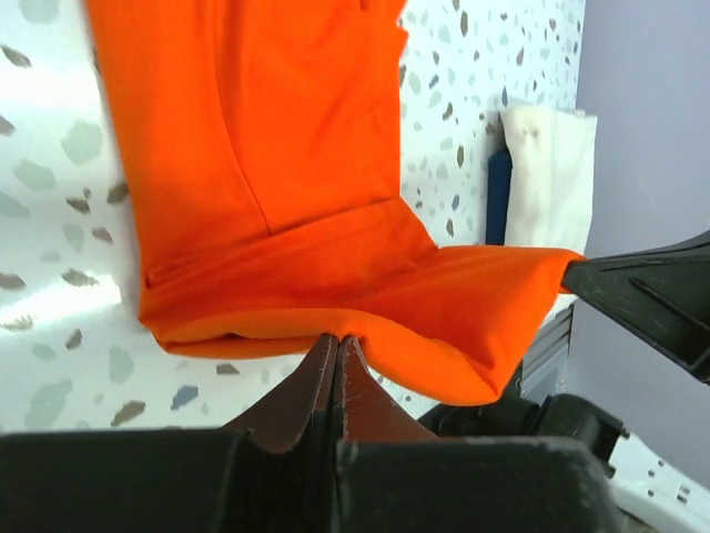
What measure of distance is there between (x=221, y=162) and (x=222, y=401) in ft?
0.505

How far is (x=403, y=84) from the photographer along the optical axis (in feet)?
1.160

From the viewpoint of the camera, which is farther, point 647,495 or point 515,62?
point 515,62

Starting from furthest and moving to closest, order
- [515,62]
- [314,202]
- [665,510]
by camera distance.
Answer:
[515,62] > [665,510] > [314,202]

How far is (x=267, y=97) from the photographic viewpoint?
0.266m

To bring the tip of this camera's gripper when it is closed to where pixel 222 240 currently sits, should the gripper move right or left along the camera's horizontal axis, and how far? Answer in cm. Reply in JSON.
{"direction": "left", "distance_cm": 7.5}

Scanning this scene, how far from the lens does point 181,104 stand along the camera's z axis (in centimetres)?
22.7

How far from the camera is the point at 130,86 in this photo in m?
0.210

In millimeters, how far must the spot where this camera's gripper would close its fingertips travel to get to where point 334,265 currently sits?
164

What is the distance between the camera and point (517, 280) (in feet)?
0.744

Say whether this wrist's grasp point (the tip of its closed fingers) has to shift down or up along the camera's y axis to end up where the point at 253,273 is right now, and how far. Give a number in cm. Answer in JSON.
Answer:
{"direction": "up", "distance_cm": 2.2}

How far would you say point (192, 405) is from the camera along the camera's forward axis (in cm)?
27.1

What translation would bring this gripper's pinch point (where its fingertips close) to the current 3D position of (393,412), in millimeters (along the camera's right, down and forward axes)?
(14, 3, -66)

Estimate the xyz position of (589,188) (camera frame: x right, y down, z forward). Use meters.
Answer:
(0.302, -0.108, 0.569)

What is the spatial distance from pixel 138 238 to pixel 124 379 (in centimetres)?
8.0

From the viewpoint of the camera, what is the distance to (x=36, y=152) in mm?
193

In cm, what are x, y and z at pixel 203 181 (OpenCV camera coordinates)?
(-8.9, -5.0, 24.2)

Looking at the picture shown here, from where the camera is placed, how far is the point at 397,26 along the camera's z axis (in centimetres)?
33.2

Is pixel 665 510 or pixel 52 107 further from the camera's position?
pixel 665 510

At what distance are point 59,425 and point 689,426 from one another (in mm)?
798

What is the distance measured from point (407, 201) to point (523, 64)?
0.244 m

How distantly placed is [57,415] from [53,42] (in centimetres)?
17.8

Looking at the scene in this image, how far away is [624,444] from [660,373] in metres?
0.303

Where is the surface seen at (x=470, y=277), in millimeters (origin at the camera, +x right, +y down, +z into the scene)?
(60, 4, 237)

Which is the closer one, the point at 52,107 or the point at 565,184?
the point at 52,107

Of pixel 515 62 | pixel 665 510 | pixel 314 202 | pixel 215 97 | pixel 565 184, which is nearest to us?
pixel 215 97

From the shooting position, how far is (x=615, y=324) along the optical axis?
69.4 centimetres
